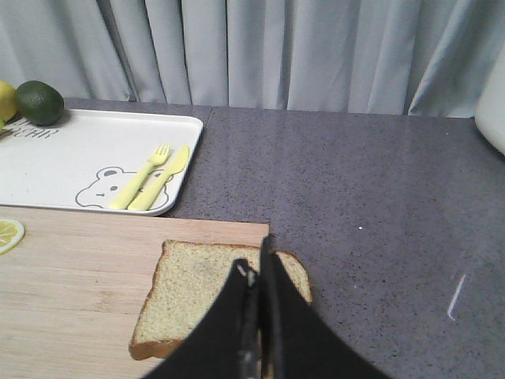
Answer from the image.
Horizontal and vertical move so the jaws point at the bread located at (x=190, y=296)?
2.2in left, then 5.7in down
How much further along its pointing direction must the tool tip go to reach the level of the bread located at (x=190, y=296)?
7.3in
